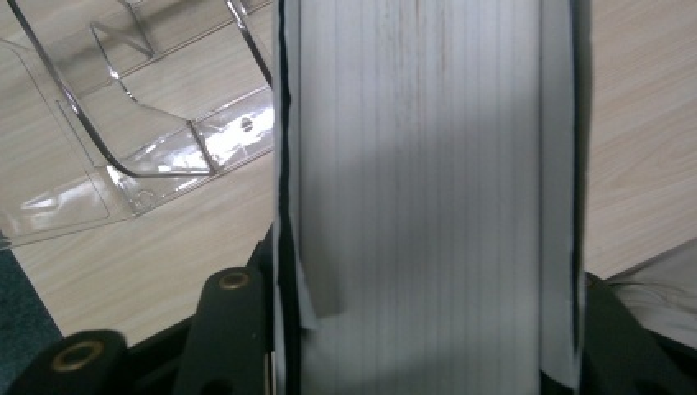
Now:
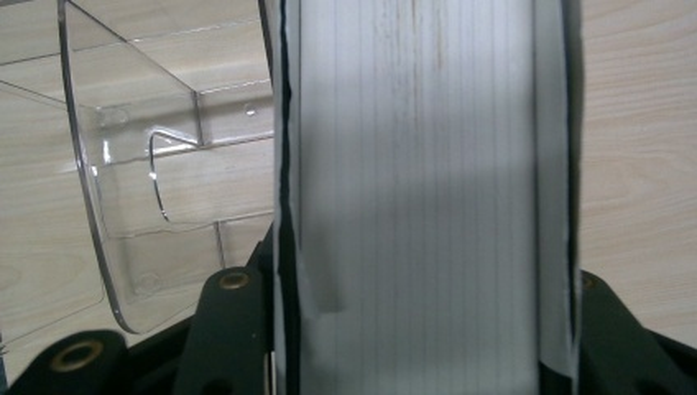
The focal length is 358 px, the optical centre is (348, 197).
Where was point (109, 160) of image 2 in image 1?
[72, 96]
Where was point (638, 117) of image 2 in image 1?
out of view
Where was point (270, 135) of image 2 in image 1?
[214, 29]
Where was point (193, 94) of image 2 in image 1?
[128, 10]
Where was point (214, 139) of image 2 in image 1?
[163, 47]
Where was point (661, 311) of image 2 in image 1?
[621, 91]
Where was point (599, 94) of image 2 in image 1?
out of view
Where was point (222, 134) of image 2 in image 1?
[169, 40]
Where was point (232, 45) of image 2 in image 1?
out of view
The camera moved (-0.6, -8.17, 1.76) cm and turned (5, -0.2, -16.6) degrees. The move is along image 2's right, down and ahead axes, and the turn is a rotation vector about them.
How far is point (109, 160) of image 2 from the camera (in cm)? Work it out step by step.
In image 1: (72, 96)
Lens distortion: small
With the camera's turn undone = (72, 96) rotated by (-5, 0.2, 16.6) degrees = (117, 57)
Parallax in y = 57 - 160 = -103 px
Pixels from centre = 57 - 197 = -140 px
Depth = (focal length * move down - pixels from centre * move ahead) / parallax = (358 * (-8.17) - (-140) * 1.76) / (-103) = (-2924.86 - (-246.4)) / (-103) = -2678.46 / (-103) = 26.0 cm
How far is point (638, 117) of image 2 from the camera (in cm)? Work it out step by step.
In image 1: out of view, so can't triangulate
Estimated depth ~ 26.6 cm
